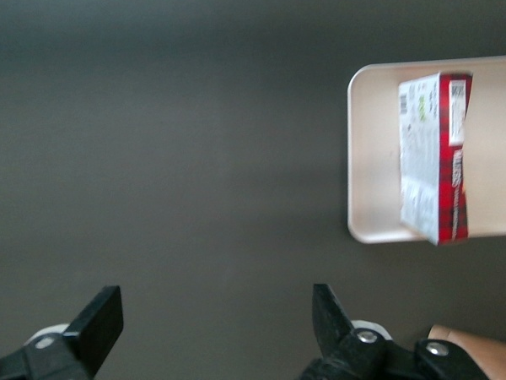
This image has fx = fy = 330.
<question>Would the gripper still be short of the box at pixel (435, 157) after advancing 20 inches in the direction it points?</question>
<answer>no</answer>
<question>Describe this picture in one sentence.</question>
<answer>A pale tray with a red and white box in it sits on a dark grey surface, with black gripper parts at the bottom edge.</answer>
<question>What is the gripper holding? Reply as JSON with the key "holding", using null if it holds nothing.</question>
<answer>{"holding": null}</answer>
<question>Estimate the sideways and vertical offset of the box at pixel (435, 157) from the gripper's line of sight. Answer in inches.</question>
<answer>10.5 inches right, 1.6 inches up</answer>
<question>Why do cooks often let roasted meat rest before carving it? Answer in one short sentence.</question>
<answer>Resting helps the meat keep more of its juices when it is cut.</answer>
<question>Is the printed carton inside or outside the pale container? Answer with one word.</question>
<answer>Inside</answer>
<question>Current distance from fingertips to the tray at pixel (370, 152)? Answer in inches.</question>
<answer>~16.4 inches</answer>
